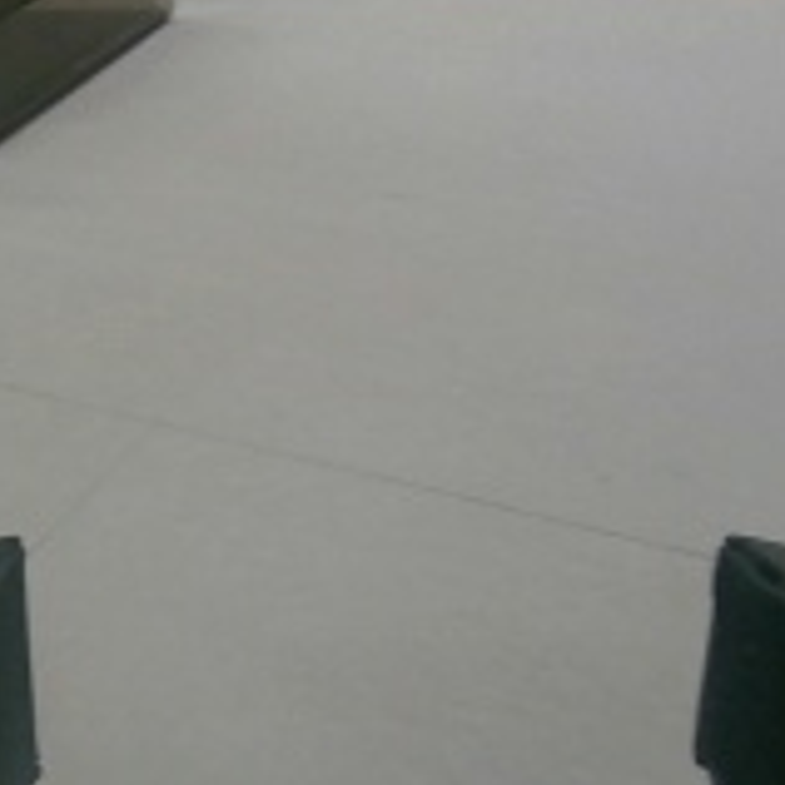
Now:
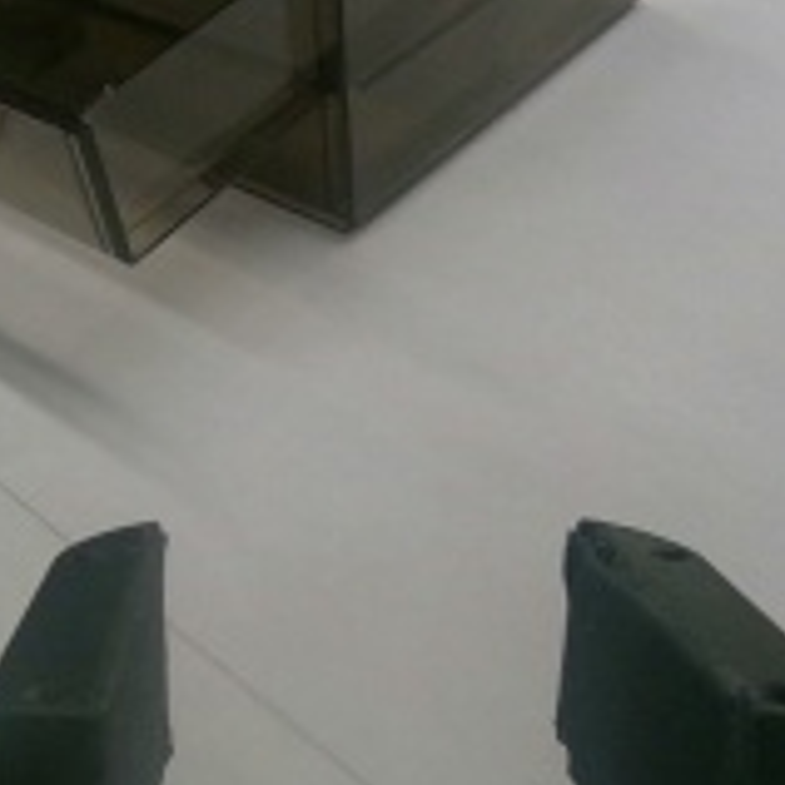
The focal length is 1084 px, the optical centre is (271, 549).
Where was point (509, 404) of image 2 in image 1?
[84, 215]
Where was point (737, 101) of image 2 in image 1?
[236, 56]
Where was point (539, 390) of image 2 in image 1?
[103, 205]
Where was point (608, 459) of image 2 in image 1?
[147, 224]
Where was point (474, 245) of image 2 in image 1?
[60, 151]
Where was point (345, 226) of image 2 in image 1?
out of view
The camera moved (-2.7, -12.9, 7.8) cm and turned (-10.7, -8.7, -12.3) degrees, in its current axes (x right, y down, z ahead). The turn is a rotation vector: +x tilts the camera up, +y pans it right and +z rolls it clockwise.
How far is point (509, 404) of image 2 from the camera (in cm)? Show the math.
In image 1: (84, 215)
Lens distortion: small
With the camera's turn undone = (84, 215) rotated by (10.7, 8.7, 12.3) degrees = (344, -35)
Shift in y = -35 − 404 = -439 px
Pixels from centre = -35 − 549 = -584 px
Depth = (focal length × move down − pixels from centre × move ahead) / shift = (1084 × (-12.9) − (-584) × 7.8) / (-439) = (-13983.6 − (-4555.2)) / (-439) = -9428.4 / (-439) = 21.5 cm
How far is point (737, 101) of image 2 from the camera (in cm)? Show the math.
In image 1: (236, 56)
Lens distortion: small
With the camera's turn undone = (236, 56) rotated by (10.7, 8.7, 12.3) degrees = (550, -200)
Shift in y = -200 − 101 = -301 px
Pixels from centre = -200 − 549 = -749 px
Depth = (focal length × move down − pixels from centre × move ahead) / shift = (1084 × (-12.9) − (-749) × 7.8) / (-301) = (-13983.6 − (-5842.2)) / (-301) = -8141.4 / (-301) = 27.0 cm
